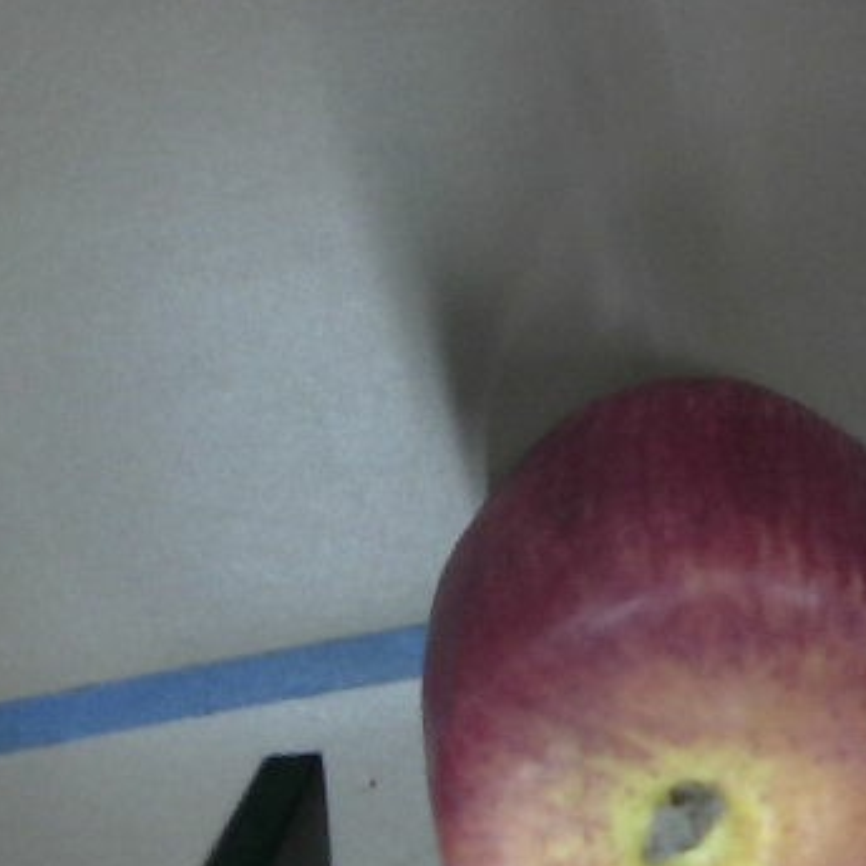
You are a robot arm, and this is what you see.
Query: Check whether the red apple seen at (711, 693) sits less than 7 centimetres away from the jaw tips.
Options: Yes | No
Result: Yes
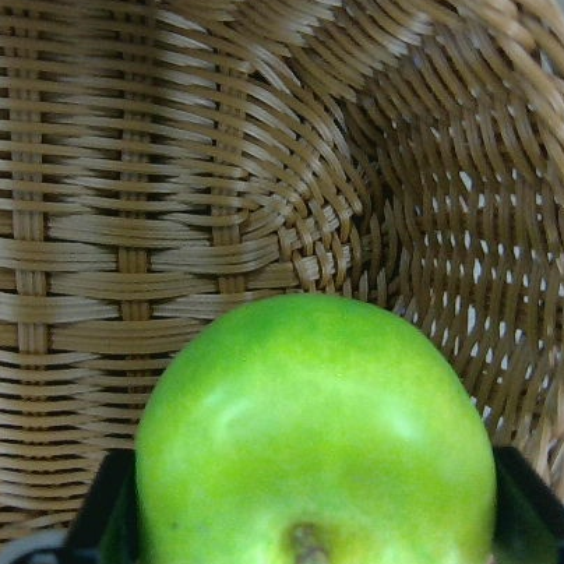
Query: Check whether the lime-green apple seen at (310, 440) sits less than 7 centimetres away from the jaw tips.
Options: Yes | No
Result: Yes
